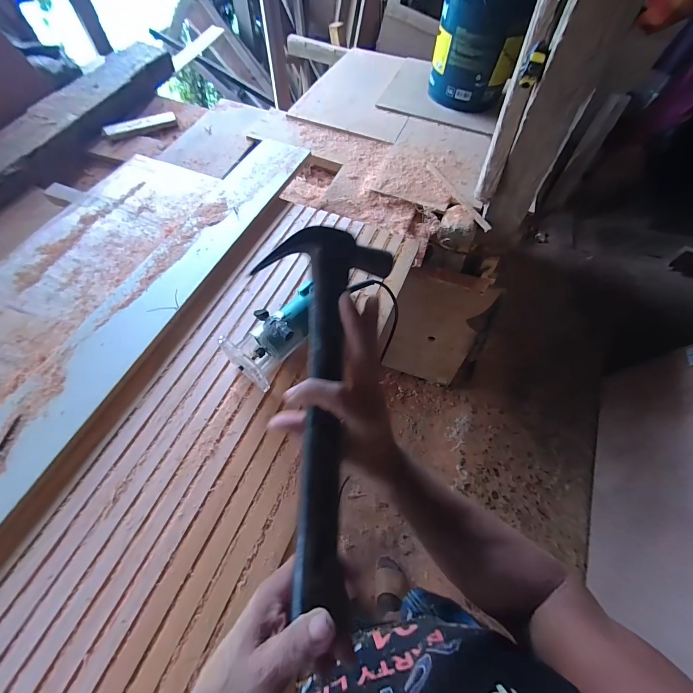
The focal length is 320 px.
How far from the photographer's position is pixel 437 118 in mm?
1067

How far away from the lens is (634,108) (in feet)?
5.05

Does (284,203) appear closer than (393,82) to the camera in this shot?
Yes

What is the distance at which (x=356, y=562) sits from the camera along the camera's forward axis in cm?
118.8

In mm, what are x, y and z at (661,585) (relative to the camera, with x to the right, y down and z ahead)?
(872, 664, 896)

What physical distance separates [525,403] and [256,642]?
158.9cm

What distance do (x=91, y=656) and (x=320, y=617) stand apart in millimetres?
385

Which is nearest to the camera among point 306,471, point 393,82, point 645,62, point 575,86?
point 306,471

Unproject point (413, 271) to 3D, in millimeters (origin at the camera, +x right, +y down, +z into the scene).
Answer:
(195, -221, 946)

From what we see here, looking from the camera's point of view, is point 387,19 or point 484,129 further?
point 387,19

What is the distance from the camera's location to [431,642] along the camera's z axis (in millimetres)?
312

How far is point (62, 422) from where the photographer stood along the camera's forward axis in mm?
499

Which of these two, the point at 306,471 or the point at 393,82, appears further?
the point at 393,82

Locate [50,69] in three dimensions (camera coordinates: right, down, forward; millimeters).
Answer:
(-946, -885, 1031)

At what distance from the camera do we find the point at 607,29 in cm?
51.3

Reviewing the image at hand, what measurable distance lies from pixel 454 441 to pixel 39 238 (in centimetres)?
145.7

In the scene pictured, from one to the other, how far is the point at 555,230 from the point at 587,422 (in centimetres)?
106.8

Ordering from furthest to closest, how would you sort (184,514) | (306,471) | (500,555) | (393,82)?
(393,82) > (184,514) > (500,555) > (306,471)

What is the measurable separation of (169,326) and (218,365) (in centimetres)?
12.2

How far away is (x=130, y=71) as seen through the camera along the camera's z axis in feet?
3.62

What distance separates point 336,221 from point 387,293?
0.24m

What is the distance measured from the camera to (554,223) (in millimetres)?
1793

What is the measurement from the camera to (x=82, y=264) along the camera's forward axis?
26.78 inches
